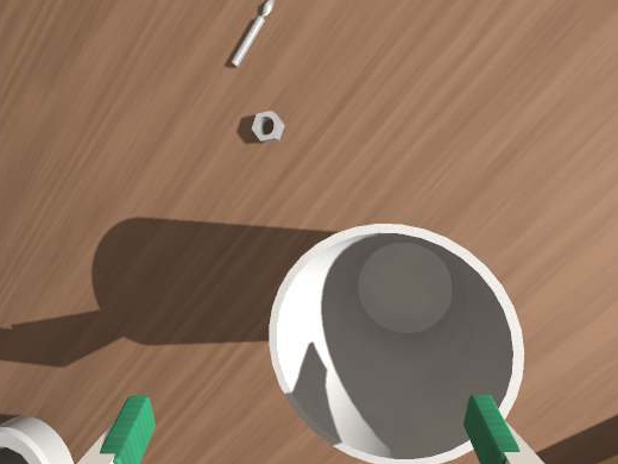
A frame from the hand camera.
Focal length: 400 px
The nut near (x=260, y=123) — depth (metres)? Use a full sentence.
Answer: The depth of the nut near (x=260, y=123) is 0.24m.
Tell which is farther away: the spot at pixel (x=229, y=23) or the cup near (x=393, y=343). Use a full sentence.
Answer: Looking at the spot at pixel (x=229, y=23) and the cup near (x=393, y=343), the one further back is the spot at pixel (x=229, y=23).
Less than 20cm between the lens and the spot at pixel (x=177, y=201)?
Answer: No
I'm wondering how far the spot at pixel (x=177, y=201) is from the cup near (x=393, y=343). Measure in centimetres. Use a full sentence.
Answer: The segment joining the cup near (x=393, y=343) and the spot at pixel (x=177, y=201) has a length of 17cm.
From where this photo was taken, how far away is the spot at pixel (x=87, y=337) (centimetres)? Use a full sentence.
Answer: The z-distance from the camera to the spot at pixel (x=87, y=337) is 30cm.
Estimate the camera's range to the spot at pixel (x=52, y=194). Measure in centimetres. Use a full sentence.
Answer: From the viewpoint of this photo, the spot at pixel (x=52, y=194) is 30cm away.
